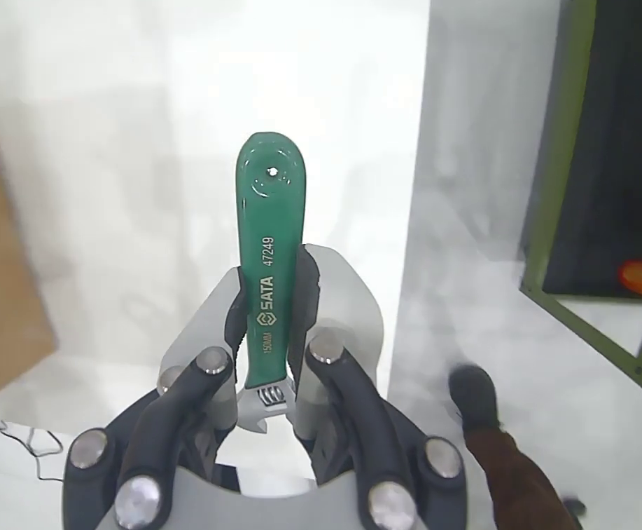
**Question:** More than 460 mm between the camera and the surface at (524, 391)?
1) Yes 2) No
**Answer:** 1

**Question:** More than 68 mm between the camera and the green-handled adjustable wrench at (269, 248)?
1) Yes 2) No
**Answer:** 1

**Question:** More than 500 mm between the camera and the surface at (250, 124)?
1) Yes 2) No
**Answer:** 2

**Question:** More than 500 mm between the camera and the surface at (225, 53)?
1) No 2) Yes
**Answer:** 1

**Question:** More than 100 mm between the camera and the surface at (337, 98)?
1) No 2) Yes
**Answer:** 2

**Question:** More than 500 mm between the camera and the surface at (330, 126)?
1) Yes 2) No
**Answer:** 2

